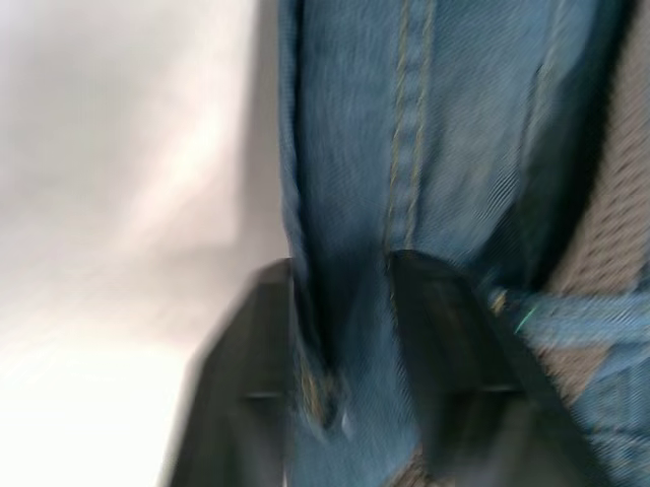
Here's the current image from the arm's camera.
- Tell me the distance between the camera and the surface at 473,67. Measure in metres. Format: JSON
- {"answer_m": 0.106}
- How much distance separates the camera from the surface at 450,105 in metres? Format: JSON
- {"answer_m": 0.106}
- Depth to the surface at 430,60, please. Measure in metres. Format: JSON
- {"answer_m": 0.101}
- Would the surface at 447,144 be more than 0.06 metres from the camera in this shot? Format: JSON
- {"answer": true}
- What's the distance from my viewpoint to the surface at 480,197 in metres? Format: JSON
- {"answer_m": 0.114}
- Camera distance of the surface at 339,84 in metres? Format: JSON
- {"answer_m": 0.090}
